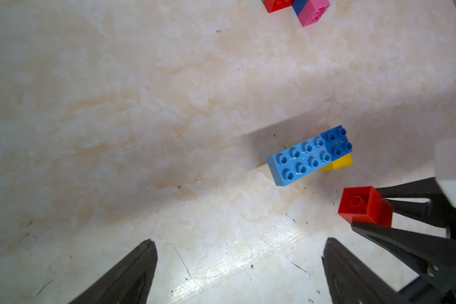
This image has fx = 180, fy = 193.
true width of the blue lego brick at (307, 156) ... 1.2 inches
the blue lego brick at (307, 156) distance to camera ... 7.4 inches
